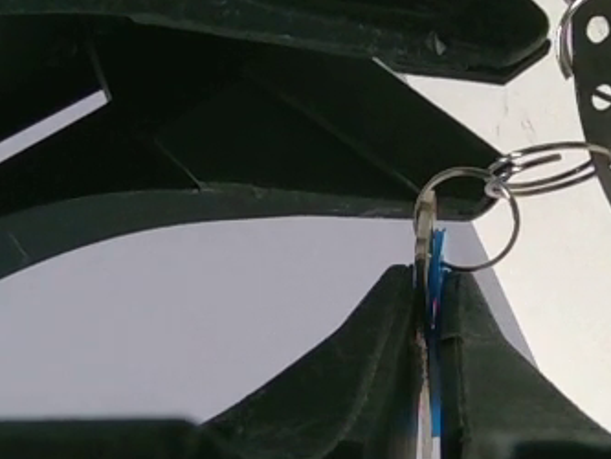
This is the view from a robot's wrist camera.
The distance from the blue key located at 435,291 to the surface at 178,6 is 61 millimeters.
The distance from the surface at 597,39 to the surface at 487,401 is 73 millimeters.
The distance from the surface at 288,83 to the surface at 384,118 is 23 millimeters.
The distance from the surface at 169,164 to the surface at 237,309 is 567 millimeters.
